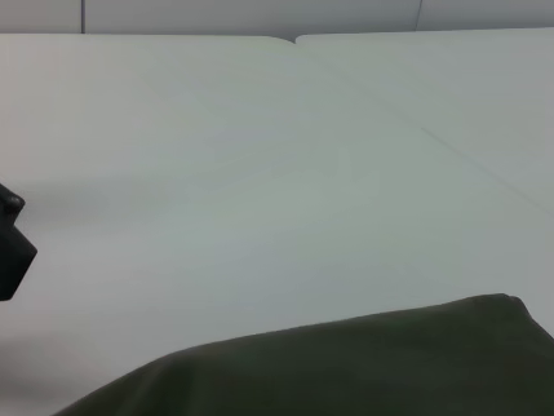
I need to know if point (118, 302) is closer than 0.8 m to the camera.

Yes.

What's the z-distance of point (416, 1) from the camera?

The camera is 0.902 m from point (416, 1).

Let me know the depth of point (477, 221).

Approximately 0.492 m.

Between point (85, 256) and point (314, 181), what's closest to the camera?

Should be point (85, 256).

